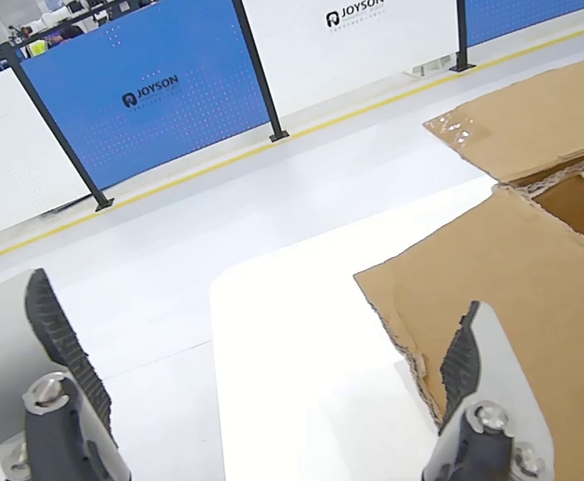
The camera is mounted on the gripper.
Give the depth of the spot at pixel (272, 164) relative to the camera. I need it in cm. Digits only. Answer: 253.4
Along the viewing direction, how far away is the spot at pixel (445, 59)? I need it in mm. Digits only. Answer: 3041
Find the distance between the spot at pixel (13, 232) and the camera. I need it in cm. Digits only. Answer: 285.6
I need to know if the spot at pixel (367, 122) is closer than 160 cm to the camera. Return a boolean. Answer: False
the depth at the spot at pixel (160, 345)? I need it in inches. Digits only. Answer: 59.5
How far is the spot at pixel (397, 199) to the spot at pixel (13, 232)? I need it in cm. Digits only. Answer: 277.9
